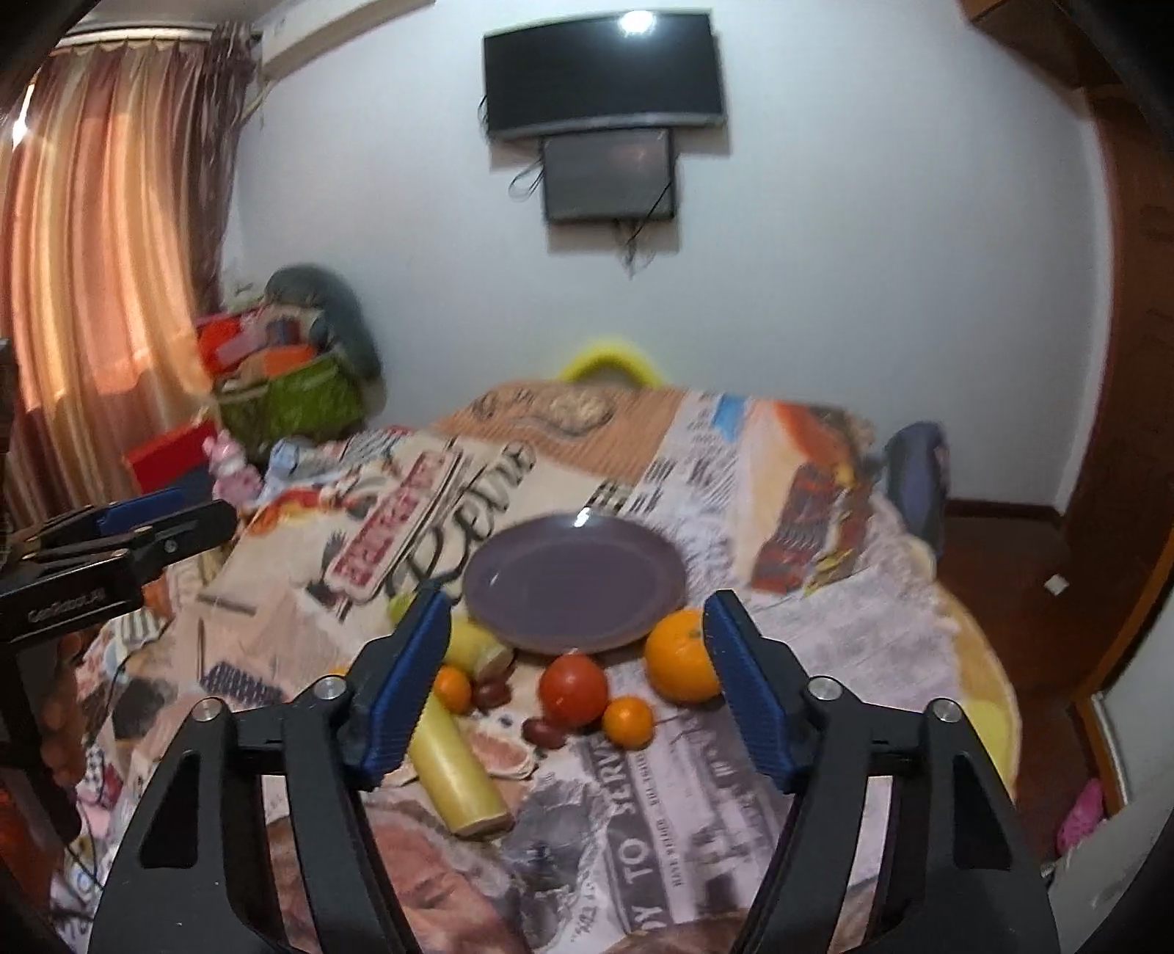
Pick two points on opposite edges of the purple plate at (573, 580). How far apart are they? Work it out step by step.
Actual size ≈ 19.3 cm
Edge pixels: (462, 596), (686, 570)
Apparent size = √((686 − 462)² + (596 − 570)²) = 226 px
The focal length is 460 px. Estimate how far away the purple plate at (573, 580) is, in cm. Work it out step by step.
Depth = focal length × actual size ÷ apparent size = 460 × 19.3 ÷ 226 = 39.3 cm
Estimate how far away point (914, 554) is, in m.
0.427
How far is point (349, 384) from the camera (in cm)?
158.8
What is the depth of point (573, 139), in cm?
104.4
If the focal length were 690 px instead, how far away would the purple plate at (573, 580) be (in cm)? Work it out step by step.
Depth = focal length × actual size ÷ apparent size = 690 × 19.3 ÷ 226 = 58.9 cm
